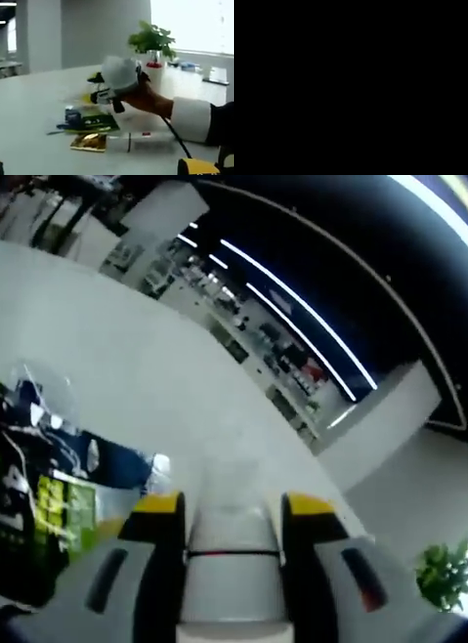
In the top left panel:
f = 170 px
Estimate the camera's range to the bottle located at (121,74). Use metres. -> 0.32 m
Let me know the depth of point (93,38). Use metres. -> 3.40 m
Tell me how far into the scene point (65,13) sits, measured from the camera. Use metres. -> 3.75 m
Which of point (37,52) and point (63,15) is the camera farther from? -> Point (63,15)
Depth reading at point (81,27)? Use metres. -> 3.52 m
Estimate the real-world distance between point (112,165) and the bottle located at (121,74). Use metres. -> 0.17 m
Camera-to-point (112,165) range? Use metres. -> 0.24 m
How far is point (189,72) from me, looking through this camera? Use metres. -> 1.20 m
